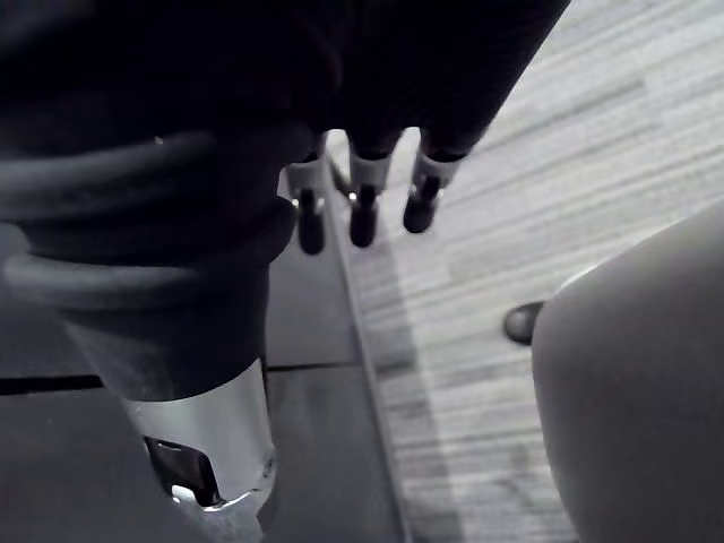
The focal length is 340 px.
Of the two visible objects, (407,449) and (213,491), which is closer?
(213,491)

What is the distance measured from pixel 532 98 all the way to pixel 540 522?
2.182 feet

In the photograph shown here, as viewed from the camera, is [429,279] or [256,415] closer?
[256,415]

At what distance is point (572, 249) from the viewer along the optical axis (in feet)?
1.68

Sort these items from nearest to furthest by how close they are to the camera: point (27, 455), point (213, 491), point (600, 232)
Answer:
point (213, 491), point (27, 455), point (600, 232)

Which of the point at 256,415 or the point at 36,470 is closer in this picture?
the point at 256,415

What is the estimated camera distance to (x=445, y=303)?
1.947 ft

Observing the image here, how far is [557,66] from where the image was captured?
567mm

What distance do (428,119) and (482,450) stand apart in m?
0.58

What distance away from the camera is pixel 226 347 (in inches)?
2.50

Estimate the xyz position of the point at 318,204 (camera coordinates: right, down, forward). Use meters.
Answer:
(-0.014, -0.034, 0.142)

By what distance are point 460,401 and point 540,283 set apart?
0.743 ft

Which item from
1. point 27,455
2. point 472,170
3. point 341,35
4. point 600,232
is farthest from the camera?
point 472,170

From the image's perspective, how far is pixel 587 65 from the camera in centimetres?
54.5

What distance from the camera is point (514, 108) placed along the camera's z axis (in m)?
0.59

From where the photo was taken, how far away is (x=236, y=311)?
0.203 ft

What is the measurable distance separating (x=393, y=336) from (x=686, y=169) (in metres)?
0.49

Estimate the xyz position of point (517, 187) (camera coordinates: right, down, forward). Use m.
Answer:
(0.275, -0.163, 0.565)

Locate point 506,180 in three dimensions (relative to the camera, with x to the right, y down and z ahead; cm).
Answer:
(26.1, -17.7, 57.5)

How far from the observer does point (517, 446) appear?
51.9 cm

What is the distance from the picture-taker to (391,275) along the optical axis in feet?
2.12

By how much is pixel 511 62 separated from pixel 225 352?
7.7 centimetres

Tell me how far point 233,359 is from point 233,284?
0.64 inches
